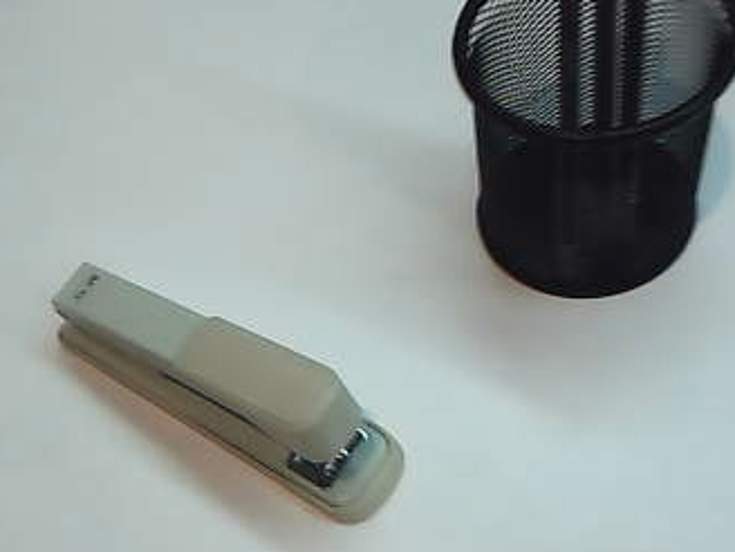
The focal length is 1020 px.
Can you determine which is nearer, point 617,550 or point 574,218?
point 617,550

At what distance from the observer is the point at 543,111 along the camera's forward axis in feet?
1.316

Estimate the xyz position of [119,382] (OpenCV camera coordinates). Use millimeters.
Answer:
(-104, 44, 419)

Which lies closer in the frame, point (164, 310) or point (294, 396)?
point (294, 396)

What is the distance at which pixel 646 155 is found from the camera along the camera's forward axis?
34.8 cm

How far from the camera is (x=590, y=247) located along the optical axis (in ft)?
1.302

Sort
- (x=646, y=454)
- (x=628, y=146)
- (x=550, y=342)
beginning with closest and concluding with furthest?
(x=628, y=146) → (x=646, y=454) → (x=550, y=342)

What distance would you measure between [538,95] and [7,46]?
1.000ft

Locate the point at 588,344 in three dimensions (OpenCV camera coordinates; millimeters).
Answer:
(83, 26, 398)

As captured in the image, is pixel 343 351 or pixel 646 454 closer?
pixel 646 454

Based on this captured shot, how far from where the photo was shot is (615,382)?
1.273 feet

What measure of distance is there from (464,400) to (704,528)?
93 millimetres

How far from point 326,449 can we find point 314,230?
0.133 metres

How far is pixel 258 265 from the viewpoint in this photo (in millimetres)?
442

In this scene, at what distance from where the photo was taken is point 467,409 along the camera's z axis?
0.390 m

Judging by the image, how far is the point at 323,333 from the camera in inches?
16.48

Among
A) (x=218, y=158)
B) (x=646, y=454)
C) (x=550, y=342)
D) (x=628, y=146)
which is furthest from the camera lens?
(x=218, y=158)

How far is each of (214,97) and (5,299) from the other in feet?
0.460

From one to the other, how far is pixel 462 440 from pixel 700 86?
144 mm

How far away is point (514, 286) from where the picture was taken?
1.369 ft

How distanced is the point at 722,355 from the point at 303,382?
0.516 ft

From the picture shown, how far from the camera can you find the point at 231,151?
480 millimetres

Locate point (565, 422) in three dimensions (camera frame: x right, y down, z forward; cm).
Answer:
(7.2, 5.4, 38.2)
